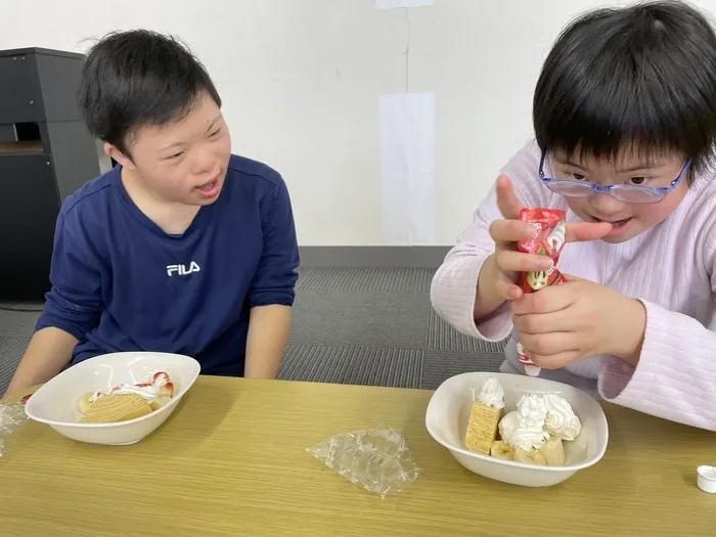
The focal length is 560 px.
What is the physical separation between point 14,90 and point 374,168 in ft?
4.99

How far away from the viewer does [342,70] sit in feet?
8.29

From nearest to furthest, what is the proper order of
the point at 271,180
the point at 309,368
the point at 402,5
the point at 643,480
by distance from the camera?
the point at 643,480 → the point at 271,180 → the point at 309,368 → the point at 402,5

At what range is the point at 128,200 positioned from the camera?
103cm

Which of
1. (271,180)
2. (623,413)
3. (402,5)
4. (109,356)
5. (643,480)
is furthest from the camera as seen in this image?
(402,5)

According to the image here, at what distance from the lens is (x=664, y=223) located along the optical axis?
2.52 feet

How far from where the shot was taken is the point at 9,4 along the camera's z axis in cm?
270

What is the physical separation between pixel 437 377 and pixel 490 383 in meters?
1.14

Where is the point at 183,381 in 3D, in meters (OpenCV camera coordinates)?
(-0.24, 0.15, 0.77)

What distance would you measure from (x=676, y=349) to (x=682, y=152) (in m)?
0.22

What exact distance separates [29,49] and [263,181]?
165 centimetres

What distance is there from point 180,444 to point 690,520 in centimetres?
54

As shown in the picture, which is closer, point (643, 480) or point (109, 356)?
point (643, 480)

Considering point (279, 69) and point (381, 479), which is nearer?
point (381, 479)

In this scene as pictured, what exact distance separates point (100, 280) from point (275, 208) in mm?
359

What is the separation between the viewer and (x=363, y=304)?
7.89ft

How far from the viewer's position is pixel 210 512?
0.56 m

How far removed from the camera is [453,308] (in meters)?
0.72

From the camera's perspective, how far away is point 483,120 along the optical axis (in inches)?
97.3

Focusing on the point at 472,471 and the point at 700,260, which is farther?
the point at 700,260

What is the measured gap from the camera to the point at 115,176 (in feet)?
3.48

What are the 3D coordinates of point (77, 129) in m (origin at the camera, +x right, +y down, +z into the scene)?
(-1.23, -0.61, 2.46)

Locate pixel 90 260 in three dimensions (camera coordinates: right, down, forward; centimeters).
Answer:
(-49, -2, 103)
